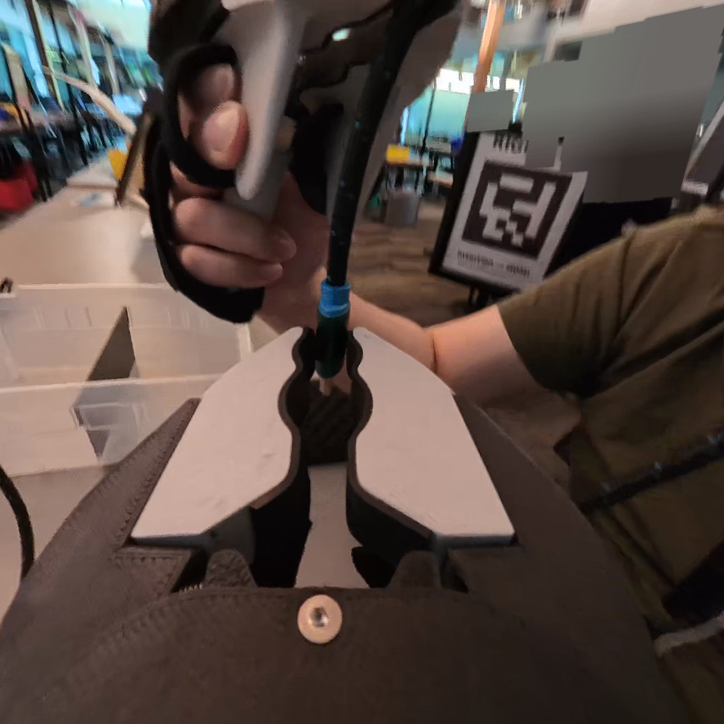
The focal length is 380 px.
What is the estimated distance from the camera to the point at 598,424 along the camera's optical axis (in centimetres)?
36.9

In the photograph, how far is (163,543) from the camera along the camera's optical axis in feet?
0.200

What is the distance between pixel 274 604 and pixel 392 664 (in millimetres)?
17

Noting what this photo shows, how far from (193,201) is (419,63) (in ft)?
0.319

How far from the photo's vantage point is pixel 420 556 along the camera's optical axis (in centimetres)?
6.1

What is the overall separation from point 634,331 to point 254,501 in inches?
14.58

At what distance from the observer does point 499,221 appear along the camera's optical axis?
2.460 ft

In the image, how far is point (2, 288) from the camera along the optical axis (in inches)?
22.73

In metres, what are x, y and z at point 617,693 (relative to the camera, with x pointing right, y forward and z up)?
(0.031, 0.050, -0.041)

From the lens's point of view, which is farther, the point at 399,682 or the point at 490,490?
the point at 490,490

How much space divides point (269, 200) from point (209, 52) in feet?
0.183

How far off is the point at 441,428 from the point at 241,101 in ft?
0.359

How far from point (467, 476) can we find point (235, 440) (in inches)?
1.92

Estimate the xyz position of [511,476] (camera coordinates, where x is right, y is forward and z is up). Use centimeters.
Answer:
(2.9, 7.7, -2.3)

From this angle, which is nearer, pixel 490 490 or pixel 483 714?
pixel 483 714

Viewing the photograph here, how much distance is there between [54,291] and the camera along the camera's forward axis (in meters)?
0.411

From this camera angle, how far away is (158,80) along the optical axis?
4670 mm

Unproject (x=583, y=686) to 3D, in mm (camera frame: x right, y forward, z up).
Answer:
(26, 47, -38)

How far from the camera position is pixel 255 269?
0.162 m

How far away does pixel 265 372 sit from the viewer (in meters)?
0.102
